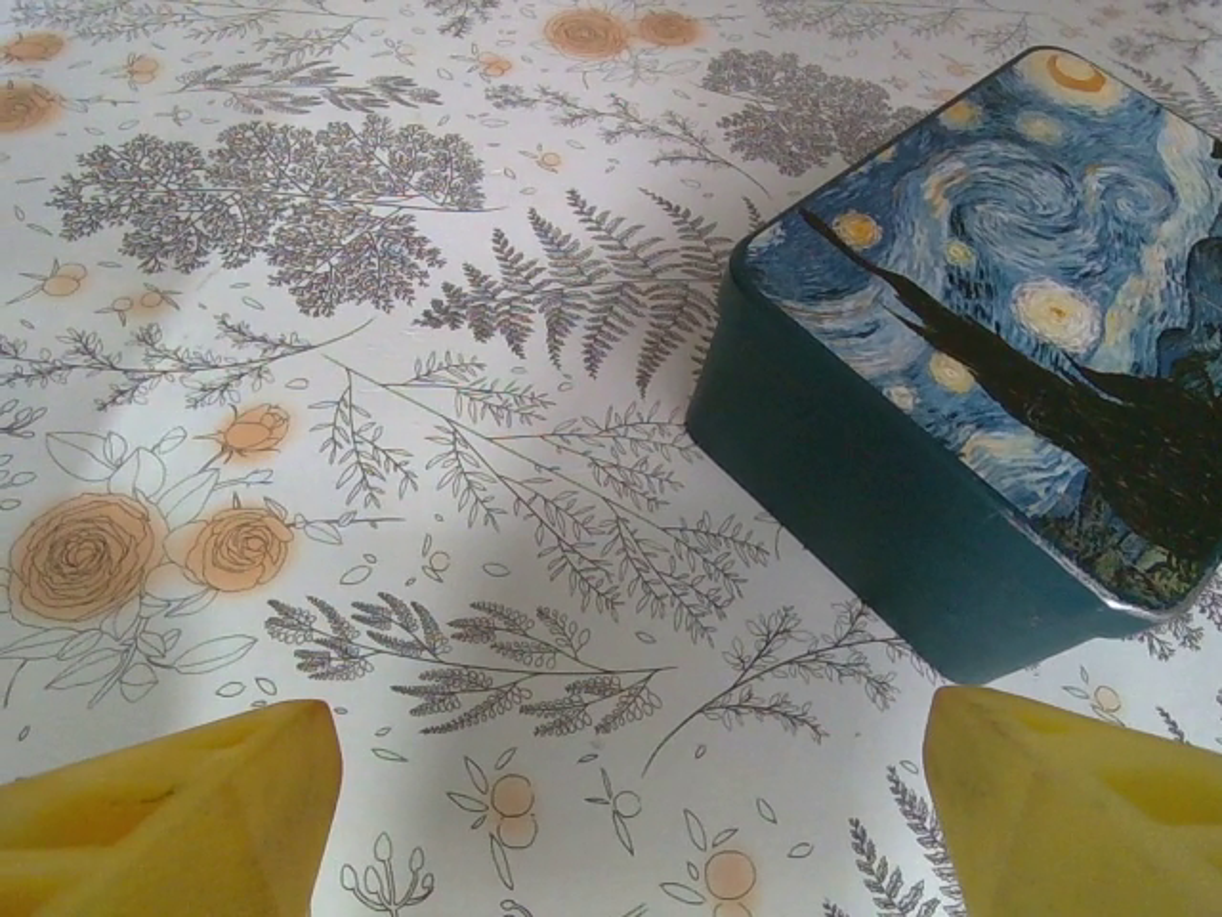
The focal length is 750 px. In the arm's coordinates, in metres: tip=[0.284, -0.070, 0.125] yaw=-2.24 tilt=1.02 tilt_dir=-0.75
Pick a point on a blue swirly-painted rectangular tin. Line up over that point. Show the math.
Blue swirly-painted rectangular tin: pixel (978, 325)
Going straight down, the gripper lands at: (575, 828)
Gap right in the image ~ 0.094 m
Gap up in the image ~ 0.106 m
Image right, in the arm's axes = (cos(yaw), sin(yaw)) = (cos(-2.24), sin(-2.24)) = (-0.620, -0.784)
Image up, in the arm's axes = (-sin(yaw), cos(yaw)) = (0.784, -0.620)
Move = gap right * image right + gap up * image up = 0.094 * (-0.620, -0.784) + 0.106 * (0.784, -0.620) = (0.025, -0.139) m
Goal = tip + move = (0.284, -0.070) + (0.025, -0.139) = (0.309, -0.209) m
Distance to move = sqrt(0.025**2 + (-0.139)**2) = 0.141 m
Lined up before moving (within 0.02 m)? 0.141 >= 0.02, so no
